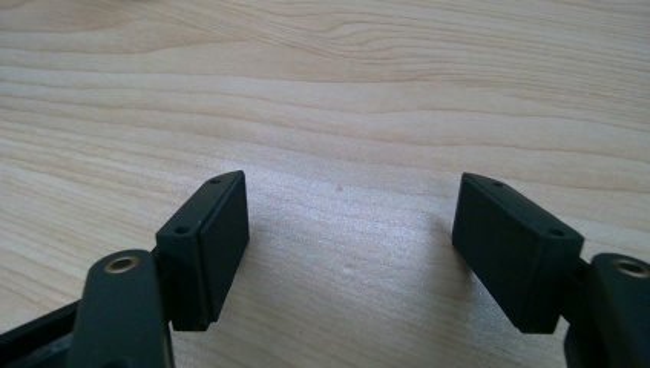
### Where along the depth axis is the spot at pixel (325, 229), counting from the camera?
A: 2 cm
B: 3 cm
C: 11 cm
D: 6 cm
C

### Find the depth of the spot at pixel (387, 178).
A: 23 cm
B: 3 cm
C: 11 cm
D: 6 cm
C

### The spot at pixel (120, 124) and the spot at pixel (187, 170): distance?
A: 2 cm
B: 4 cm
B

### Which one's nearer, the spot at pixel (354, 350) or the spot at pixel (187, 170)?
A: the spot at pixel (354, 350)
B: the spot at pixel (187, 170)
A

